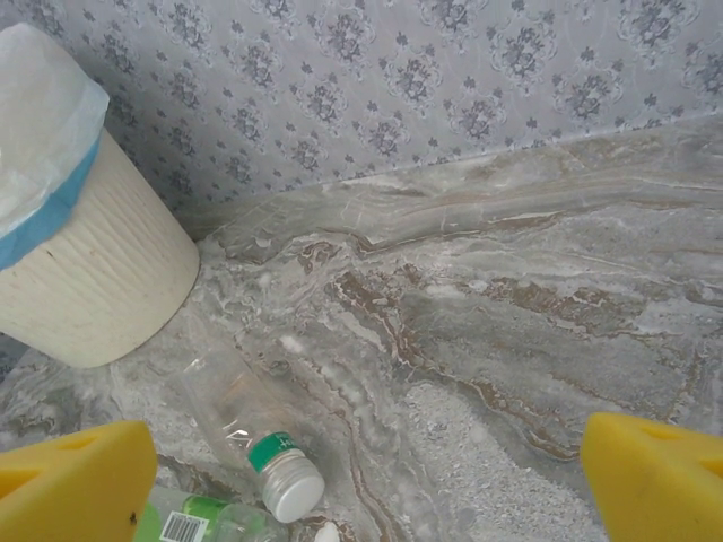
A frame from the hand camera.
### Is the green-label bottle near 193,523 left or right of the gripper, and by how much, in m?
It's 0.110 m left.

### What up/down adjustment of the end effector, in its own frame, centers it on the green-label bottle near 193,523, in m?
Offset is 0.197 m down.

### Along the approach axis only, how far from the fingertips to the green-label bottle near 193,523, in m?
Estimated 0.118 m.

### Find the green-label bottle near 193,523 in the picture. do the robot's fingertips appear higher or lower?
The robot's fingertips are higher in the picture.

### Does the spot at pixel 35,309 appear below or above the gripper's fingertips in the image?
In the image, the spot at pixel 35,309 is above the gripper's fingertips.

